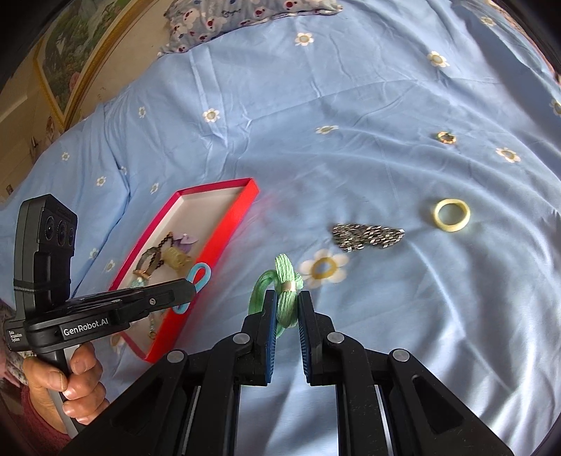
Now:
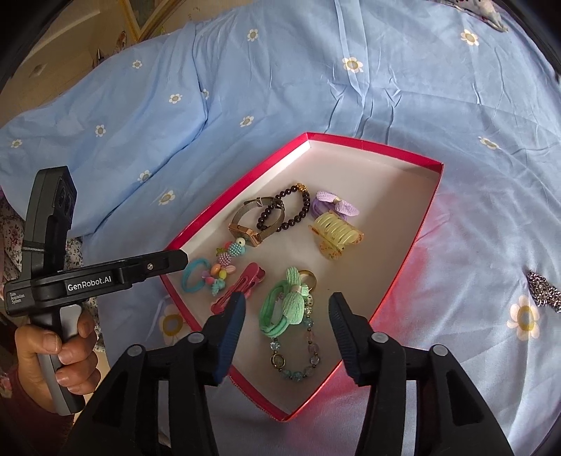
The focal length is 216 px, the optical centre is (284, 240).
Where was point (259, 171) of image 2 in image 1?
[149, 231]
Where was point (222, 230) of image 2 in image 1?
[134, 276]
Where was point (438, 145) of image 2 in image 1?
[267, 158]
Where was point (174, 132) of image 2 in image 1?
[107, 211]
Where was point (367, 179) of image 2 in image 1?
[209, 212]
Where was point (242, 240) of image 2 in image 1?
[140, 278]
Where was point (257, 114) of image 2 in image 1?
[160, 179]
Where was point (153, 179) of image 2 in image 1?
[100, 254]
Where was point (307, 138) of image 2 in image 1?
[179, 195]
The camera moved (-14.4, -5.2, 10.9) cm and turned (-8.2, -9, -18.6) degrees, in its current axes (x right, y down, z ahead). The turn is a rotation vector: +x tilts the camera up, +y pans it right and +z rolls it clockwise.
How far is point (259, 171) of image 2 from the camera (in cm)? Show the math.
Same point in image 1: (149, 231)
Lens distortion: too large to triangulate
Estimated depth ≈ 27.5 cm
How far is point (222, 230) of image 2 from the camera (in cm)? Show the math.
Same point in image 1: (134, 276)
Lens distortion: too large to triangulate
Estimated depth ≈ 25.0 cm
